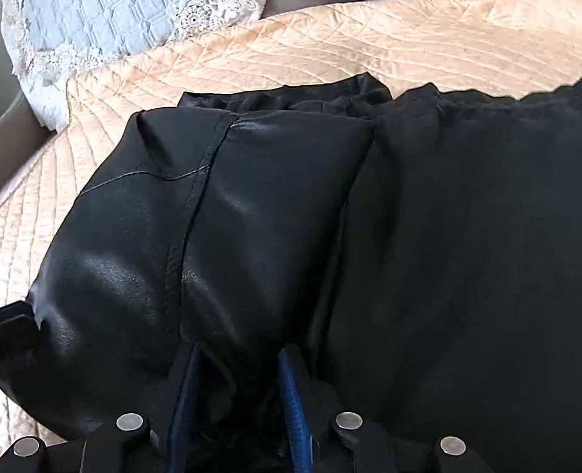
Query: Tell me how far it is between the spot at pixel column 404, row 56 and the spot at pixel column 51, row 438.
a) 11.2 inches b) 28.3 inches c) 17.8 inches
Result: c
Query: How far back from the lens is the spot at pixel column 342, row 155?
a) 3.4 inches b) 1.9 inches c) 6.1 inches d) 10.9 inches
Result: c
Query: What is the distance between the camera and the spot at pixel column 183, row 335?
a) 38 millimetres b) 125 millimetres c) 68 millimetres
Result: b
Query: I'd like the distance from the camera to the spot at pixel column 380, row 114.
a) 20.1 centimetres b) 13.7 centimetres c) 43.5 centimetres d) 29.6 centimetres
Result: a
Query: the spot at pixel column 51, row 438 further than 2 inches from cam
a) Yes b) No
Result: a
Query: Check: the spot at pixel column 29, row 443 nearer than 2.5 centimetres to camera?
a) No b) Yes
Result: a
